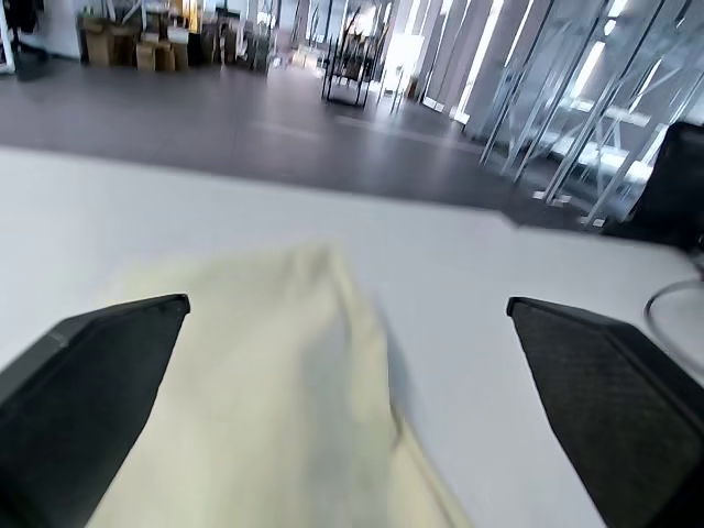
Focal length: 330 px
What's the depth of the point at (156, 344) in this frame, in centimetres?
The point at (156, 344) sits 8.3 centimetres from the camera.
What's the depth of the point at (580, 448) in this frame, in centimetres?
The point at (580, 448) sits 6.8 centimetres from the camera.
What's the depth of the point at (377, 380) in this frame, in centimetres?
The point at (377, 380) sits 20.6 centimetres from the camera.
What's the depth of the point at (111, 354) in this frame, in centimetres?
The point at (111, 354) sits 6.6 centimetres from the camera.
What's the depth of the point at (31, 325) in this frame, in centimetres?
The point at (31, 325) sits 18.3 centimetres from the camera.
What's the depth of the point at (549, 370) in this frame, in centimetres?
The point at (549, 370) sits 7.9 centimetres from the camera.
